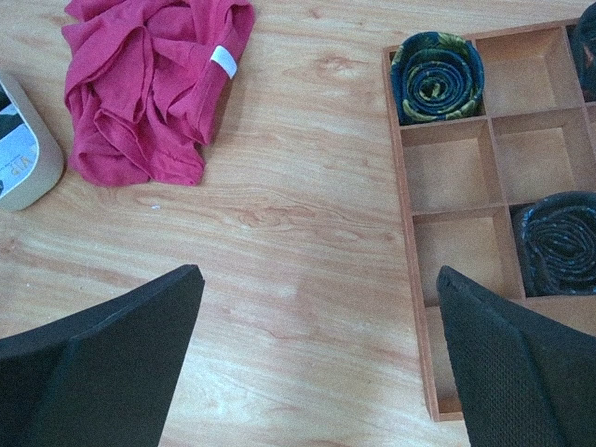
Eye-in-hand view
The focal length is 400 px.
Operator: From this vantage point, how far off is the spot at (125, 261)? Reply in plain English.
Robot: 17.9 inches, roughly.
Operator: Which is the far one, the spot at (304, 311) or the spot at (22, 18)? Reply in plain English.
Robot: That's the spot at (22, 18).
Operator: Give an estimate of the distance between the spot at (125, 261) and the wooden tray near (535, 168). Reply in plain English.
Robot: Somewhere around 17.4 inches.
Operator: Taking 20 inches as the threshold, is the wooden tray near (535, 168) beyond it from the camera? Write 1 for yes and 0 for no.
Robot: 0
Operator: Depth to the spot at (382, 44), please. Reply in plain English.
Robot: Maybe 17.5 inches.
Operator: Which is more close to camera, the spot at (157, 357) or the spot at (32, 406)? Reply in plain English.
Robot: It looks like the spot at (32, 406) is nearer.
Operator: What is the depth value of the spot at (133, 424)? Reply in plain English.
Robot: Its depth is about 4.1 inches.
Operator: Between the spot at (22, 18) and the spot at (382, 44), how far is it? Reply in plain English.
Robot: That's roughly 18.9 inches.
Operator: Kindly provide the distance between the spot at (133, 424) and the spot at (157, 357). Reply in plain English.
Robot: My estimate is 0.7 inches.
